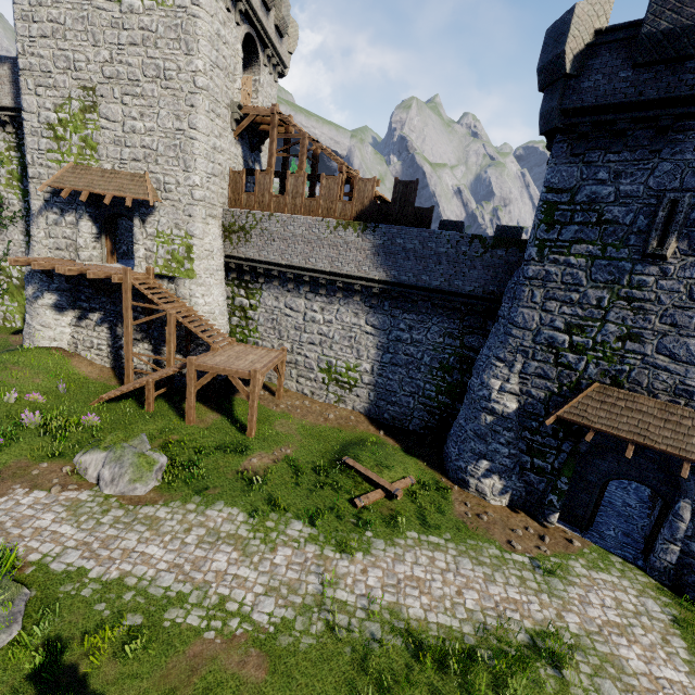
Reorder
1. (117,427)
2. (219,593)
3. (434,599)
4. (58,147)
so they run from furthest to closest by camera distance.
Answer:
(58,147) > (117,427) > (434,599) > (219,593)

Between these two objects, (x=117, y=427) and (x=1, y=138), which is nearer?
(x=117, y=427)

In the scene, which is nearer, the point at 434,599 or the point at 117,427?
the point at 434,599

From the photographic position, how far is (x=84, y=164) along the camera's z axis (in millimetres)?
17938

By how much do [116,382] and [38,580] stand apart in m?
12.3

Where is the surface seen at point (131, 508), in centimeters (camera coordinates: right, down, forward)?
(-701, 525, 1130)

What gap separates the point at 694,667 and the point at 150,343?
23940 millimetres

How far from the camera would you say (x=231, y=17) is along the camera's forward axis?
1766cm

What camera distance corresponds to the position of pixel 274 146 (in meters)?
19.4

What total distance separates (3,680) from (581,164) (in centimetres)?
1981

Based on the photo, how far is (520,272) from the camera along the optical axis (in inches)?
525

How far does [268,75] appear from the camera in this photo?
22844 millimetres

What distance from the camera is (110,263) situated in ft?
65.8

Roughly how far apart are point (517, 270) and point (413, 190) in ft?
20.4

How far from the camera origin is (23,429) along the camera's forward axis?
14.1 m

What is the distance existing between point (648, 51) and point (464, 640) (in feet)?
54.4

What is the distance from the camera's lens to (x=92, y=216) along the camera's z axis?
1894 cm

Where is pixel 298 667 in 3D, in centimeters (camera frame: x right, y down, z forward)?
(-109, 706, 768)

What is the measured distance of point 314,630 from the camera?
27.8 feet

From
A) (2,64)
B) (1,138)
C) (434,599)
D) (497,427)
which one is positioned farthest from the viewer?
(1,138)

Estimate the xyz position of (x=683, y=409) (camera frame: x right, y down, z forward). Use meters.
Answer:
(10.35, 1.92, 10.70)

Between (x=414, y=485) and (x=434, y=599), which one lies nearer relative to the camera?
(x=434, y=599)

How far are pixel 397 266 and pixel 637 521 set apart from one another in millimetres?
14768
